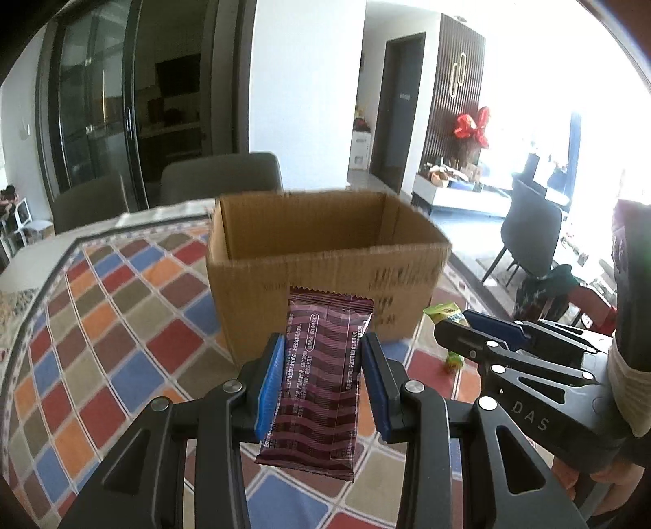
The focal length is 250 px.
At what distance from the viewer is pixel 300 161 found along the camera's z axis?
1.325 m

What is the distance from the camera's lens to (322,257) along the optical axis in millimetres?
187

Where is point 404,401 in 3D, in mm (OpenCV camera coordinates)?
(27, 40, 71)

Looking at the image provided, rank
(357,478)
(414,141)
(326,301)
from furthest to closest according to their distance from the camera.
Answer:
(414,141)
(357,478)
(326,301)

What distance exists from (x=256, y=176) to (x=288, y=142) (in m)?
0.728

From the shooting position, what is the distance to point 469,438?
5.6 centimetres

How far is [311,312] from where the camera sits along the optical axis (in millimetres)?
125

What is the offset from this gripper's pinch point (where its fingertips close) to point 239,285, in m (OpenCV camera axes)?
(-0.062, -0.029, 0.052)

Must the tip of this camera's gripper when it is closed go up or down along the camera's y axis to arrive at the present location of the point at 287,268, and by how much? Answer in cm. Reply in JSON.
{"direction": "up", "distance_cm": 4.1}

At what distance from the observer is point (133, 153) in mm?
1031

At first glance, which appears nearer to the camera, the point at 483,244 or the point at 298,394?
the point at 298,394

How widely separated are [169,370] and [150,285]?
178 mm

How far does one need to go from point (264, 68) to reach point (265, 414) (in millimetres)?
1411

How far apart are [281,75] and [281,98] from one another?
0.447 ft

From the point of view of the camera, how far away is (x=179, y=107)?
2286 mm

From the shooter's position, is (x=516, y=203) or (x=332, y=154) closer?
(x=516, y=203)

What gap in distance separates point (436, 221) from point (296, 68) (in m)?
1.904

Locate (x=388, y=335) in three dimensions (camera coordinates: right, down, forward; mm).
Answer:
(80, 71, 290)

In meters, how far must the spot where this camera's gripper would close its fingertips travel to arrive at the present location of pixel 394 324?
0.168

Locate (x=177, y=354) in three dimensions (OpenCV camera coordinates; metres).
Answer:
(-0.182, 0.097, 0.265)

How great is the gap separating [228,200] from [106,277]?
32.9cm

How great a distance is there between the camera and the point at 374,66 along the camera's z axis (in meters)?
2.533

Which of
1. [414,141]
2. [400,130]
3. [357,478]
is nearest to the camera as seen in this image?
[357,478]

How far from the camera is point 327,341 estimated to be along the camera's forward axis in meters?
0.117

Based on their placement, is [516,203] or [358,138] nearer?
[516,203]

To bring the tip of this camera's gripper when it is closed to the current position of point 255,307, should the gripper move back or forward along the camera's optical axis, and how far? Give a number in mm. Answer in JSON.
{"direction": "forward", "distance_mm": 71}

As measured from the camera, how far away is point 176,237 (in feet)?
1.528
